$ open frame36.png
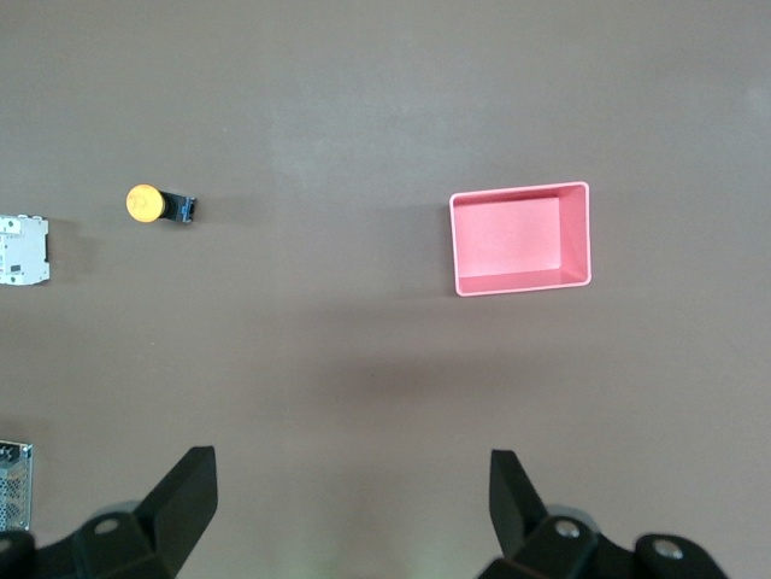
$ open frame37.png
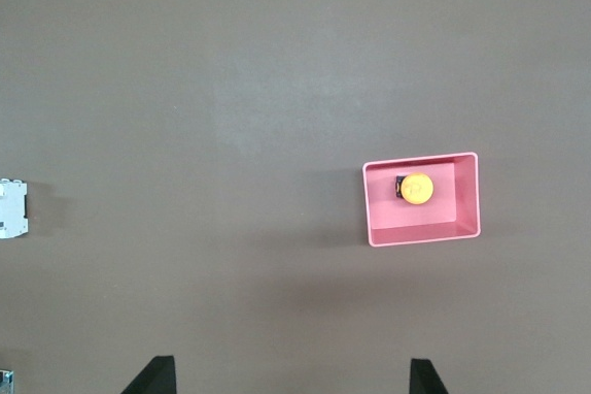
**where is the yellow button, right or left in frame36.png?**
left

